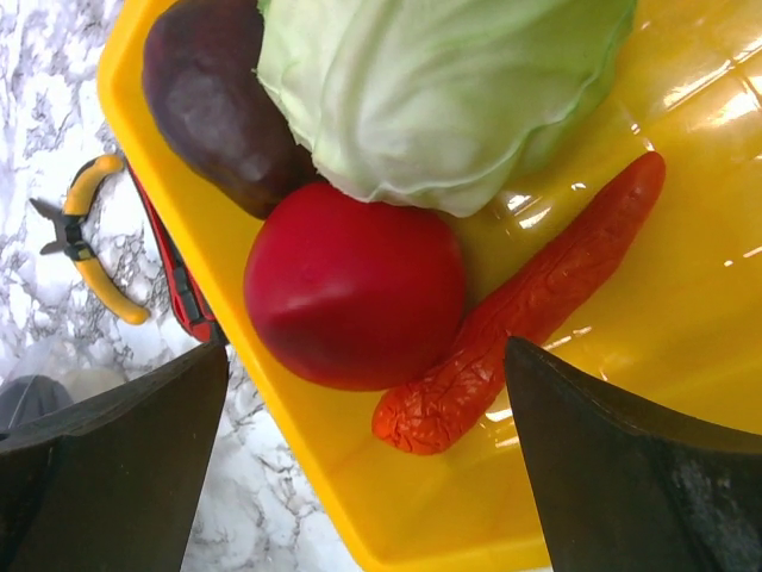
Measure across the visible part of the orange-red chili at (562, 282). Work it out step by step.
True size ~ 13.1 cm
Opposite edges: (392, 445), (661, 189)
Size in pixels = sqrt((661 - 392)**2 + (445 - 189)**2) = 371 px
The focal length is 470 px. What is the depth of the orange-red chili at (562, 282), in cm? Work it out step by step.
Depth = focal length * true size / size in pixels = 470 * 13.1 / 371 = 16.6 cm
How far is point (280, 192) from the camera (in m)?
0.17
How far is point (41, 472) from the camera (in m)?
0.07
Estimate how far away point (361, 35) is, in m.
0.10
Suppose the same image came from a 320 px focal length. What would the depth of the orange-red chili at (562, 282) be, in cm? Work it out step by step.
Depth = focal length * true size / size in pixels = 320 * 13.1 / 371 = 11.3 cm
